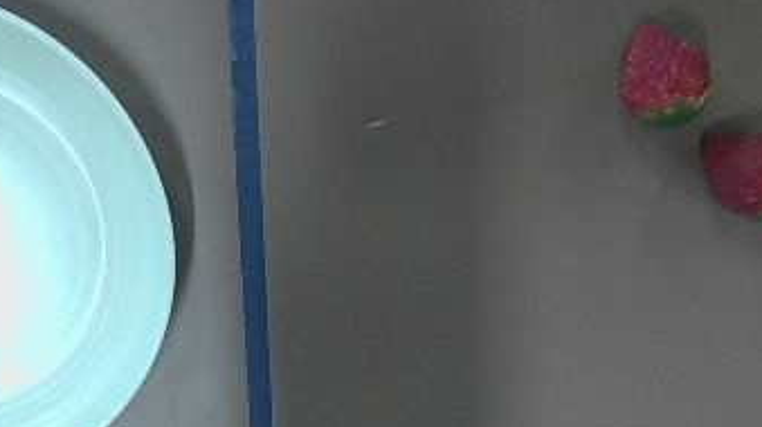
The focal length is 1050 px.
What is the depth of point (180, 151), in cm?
41.6
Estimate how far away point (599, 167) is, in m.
0.419
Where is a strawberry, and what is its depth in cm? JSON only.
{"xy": [664, 84], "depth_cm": 38.2}
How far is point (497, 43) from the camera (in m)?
0.404
